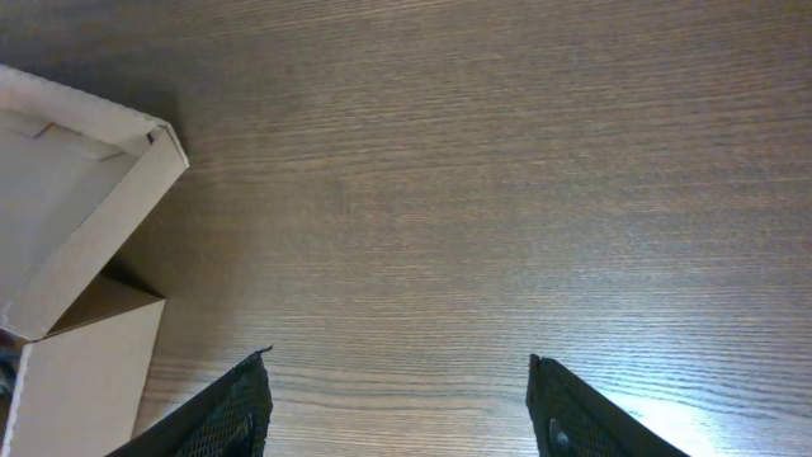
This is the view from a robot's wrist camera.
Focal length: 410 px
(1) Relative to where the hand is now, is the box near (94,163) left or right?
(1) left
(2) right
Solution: 1
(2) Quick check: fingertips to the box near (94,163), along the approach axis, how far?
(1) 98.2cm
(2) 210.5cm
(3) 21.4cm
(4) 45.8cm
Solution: 3
